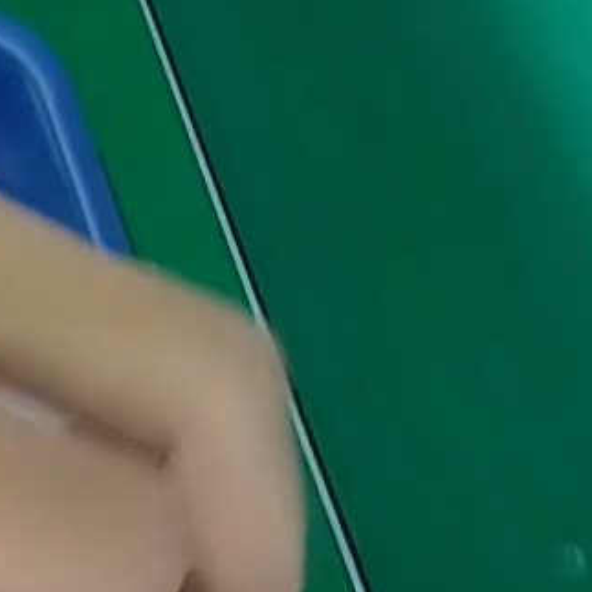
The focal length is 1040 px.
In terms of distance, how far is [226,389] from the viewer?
4.53 inches

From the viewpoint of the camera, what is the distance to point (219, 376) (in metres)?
0.115

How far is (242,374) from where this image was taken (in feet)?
0.380

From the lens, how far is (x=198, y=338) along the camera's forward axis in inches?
4.53
